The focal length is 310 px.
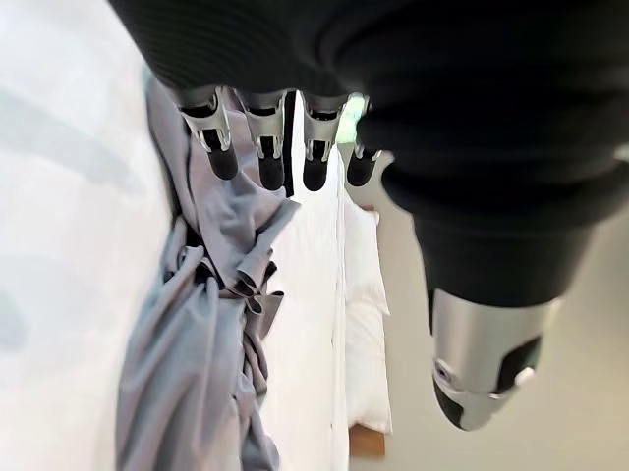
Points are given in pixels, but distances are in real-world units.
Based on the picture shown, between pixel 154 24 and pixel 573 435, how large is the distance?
1484 millimetres

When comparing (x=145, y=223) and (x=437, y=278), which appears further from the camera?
(x=145, y=223)

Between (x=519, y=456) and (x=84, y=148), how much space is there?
138.2 cm

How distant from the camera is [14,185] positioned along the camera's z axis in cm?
15.3

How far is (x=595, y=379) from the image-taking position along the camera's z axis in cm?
110.6

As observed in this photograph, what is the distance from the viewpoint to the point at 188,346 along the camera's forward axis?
0.713 ft

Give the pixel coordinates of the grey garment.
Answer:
[211, 335]

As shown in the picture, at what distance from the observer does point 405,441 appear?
41.04 inches

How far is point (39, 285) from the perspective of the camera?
15.8 centimetres

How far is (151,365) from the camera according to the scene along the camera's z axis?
0.205 metres

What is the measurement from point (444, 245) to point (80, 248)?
0.672 feet

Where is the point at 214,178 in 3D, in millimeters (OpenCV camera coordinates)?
(-98, -69, 282)

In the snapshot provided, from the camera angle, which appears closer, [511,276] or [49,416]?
[511,276]

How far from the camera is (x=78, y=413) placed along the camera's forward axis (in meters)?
0.169

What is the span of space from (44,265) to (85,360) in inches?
2.28

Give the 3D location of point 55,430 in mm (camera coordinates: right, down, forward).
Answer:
(-136, 91, 157)

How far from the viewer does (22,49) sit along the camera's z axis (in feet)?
0.523

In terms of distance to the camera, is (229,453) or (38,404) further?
(229,453)
